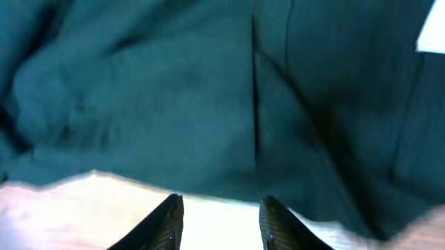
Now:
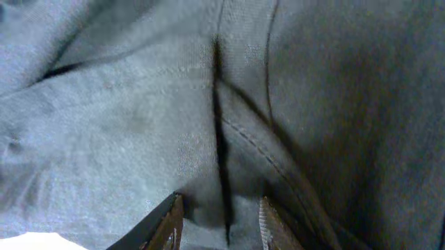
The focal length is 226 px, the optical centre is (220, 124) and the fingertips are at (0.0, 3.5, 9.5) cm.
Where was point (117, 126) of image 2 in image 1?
[176, 83]
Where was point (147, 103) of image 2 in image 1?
[201, 66]
